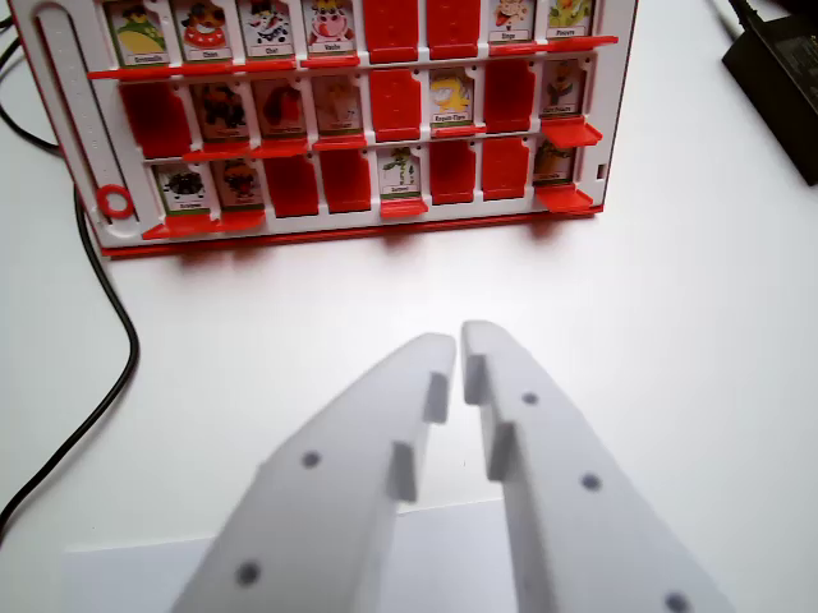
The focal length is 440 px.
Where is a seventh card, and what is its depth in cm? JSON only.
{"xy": [511, 19], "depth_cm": 23.0}
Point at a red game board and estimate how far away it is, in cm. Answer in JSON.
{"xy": [345, 115], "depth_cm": 24.8}
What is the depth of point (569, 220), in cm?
28.9
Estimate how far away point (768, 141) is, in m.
0.314
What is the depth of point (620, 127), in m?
0.317
